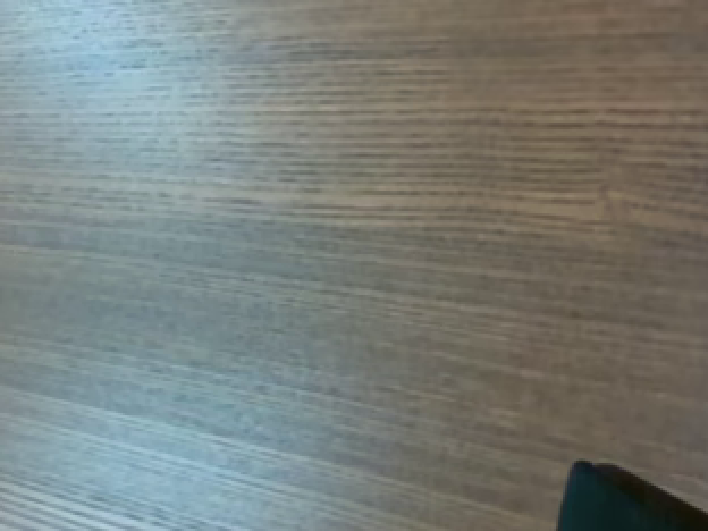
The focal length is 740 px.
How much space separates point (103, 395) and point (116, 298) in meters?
0.04

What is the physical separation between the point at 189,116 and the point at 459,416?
0.427 feet

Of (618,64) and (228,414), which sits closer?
(618,64)

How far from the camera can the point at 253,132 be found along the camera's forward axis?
0.779 ft

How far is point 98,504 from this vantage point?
0.30 meters

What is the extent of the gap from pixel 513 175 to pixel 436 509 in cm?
11.1

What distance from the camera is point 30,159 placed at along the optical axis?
0.27 meters

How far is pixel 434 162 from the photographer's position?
0.22 meters

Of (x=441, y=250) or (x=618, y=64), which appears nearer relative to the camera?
(x=618, y=64)

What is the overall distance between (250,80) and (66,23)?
2.98 inches

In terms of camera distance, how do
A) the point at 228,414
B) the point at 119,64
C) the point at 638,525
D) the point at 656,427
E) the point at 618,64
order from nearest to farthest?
1. the point at 638,525
2. the point at 618,64
3. the point at 656,427
4. the point at 119,64
5. the point at 228,414

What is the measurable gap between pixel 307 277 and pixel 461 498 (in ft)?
0.28

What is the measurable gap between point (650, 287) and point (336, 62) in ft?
0.35

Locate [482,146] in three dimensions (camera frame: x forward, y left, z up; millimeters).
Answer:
(218, -35, 34)

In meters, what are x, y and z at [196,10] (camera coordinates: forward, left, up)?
(0.232, 0.052, 0.084)

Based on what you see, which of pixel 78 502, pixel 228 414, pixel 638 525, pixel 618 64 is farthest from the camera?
pixel 78 502

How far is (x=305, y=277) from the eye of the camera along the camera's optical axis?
244mm

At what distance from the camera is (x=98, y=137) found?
255 millimetres

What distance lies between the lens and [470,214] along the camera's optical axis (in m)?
0.22

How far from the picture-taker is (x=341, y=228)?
0.775 ft

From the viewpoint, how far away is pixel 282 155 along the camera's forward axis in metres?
0.24

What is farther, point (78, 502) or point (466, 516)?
point (78, 502)

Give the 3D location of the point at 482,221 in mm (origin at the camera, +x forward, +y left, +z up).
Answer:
(224, -36, 13)
